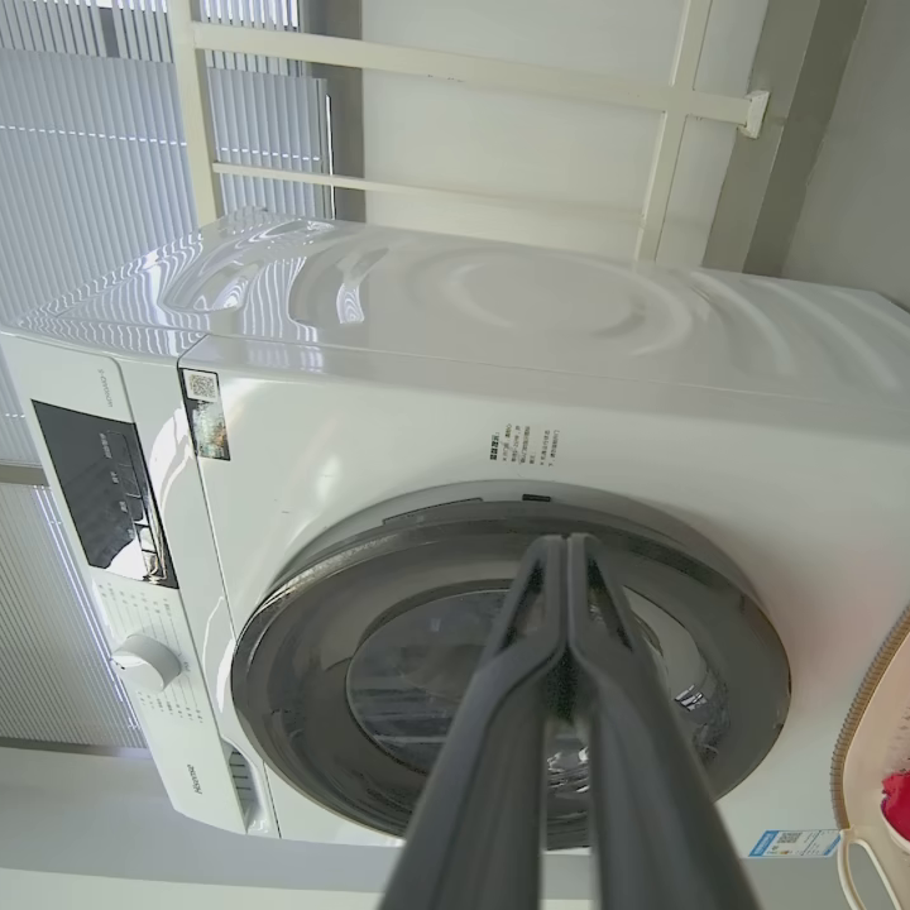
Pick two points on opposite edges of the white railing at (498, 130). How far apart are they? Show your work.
Real size ≈ 97.7 cm
Opposite edges: (185, 130), (758, 130)
Apparent size = 758 - 185 = 573 px
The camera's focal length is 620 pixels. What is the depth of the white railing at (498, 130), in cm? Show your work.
Distance from the camera = focal length · real size / apparent size = 620 · 97.7 / 573 = 105.7 cm
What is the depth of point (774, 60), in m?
0.99
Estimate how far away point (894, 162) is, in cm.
77.9
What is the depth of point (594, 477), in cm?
43.5
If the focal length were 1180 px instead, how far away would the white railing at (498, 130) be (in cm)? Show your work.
Distance from the camera = focal length · real size / apparent size = 1180 · 97.7 / 573 = 201.2 cm
